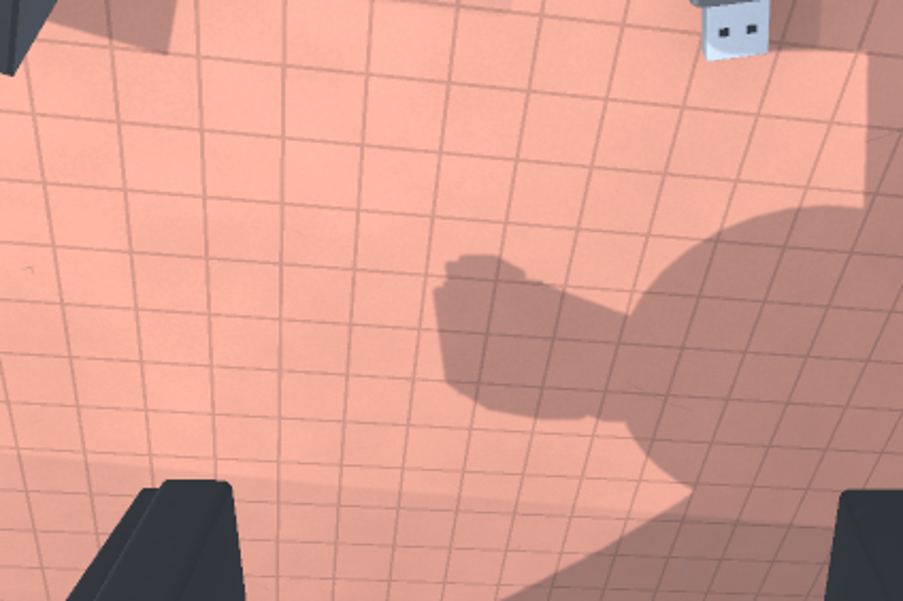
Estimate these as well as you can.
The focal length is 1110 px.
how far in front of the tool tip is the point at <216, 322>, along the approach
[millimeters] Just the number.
123
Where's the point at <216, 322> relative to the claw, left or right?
left
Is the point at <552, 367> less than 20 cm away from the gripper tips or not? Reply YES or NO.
YES
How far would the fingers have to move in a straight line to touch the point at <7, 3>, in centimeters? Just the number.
11.0
